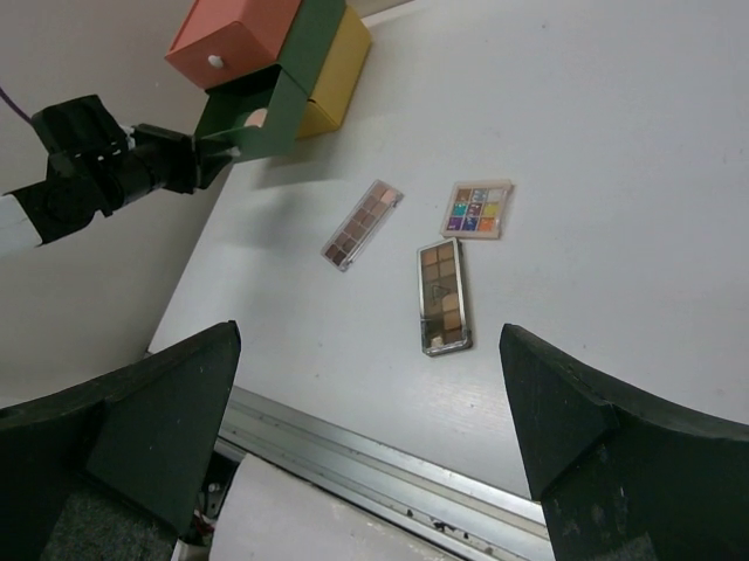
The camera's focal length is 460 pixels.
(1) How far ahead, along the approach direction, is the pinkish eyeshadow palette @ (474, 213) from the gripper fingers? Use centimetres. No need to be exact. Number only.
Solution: 31
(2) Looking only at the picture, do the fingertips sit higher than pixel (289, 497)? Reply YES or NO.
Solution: YES
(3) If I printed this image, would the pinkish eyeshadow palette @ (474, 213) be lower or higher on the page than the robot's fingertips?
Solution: higher
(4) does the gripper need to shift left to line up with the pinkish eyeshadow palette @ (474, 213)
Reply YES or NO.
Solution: NO
